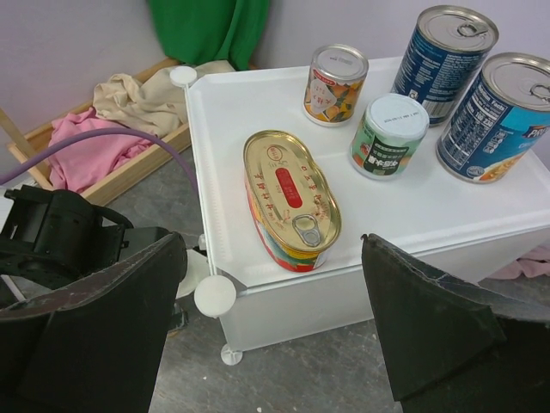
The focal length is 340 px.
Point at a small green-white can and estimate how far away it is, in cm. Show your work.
Pixel: (394, 125)
Edges: (364, 174), (410, 98)
Apparent span = √((410 - 364)² + (174 - 98)²) = 89 px
Physical span ≈ 9.1 cm
Depth = focal length · physical span / apparent span = 340 · 9.1 / 89 = 34.8 cm
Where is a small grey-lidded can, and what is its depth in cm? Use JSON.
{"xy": [453, 38], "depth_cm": 34.9}
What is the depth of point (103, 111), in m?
0.75
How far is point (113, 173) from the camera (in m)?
0.67
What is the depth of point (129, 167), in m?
0.68
